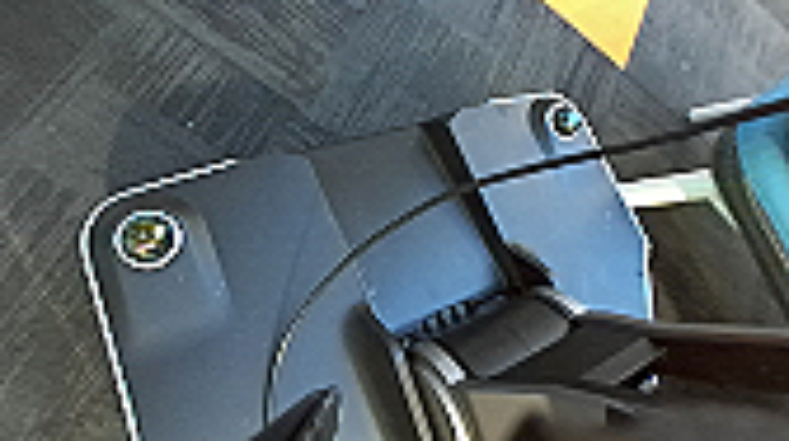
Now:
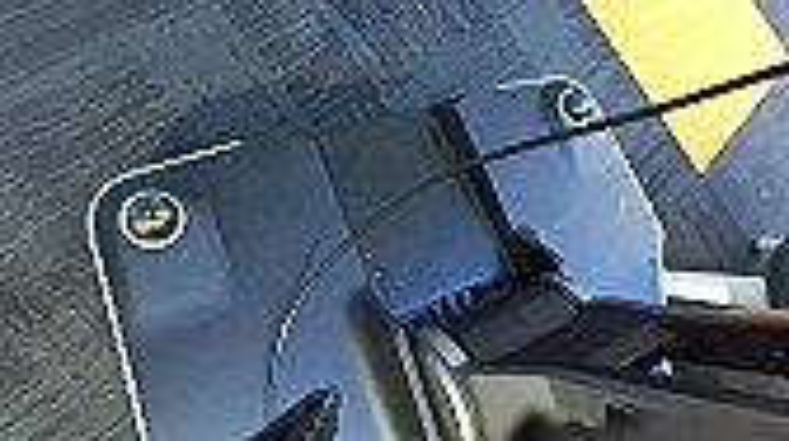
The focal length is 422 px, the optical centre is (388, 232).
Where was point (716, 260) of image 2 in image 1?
[658, 147]
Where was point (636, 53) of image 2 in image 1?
out of view
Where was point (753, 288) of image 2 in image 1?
[703, 183]
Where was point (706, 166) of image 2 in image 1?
[626, 60]
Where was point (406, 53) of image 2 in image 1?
[310, 59]
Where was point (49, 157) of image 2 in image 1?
out of view
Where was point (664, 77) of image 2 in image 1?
out of view
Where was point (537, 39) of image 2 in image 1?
out of view
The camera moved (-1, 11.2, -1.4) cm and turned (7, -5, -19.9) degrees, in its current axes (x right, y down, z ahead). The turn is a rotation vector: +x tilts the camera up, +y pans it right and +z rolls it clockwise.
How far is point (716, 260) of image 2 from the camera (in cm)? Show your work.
Match in image 1: (658, 147)
Lens distortion: small
Without the rotation = (658, 147) rotated by (-7, 5, 19.9) degrees = (716, 304)
Shift in y = 304 - 260 = 44 px
Pixels from centre = 304 - 232 = 72 px
Depth = (focal length · move down - pixels from centre · move ahead) / shift = (422 · 11.2 - 72 · (-1.4)) / 44 = (4726.4 - (-100.8)) / 44 = 4827.2 / 44 = 109.7 cm
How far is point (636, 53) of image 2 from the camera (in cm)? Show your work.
Match in image 1: out of view, so can't triangulate
Depth ≈ 102.0 cm
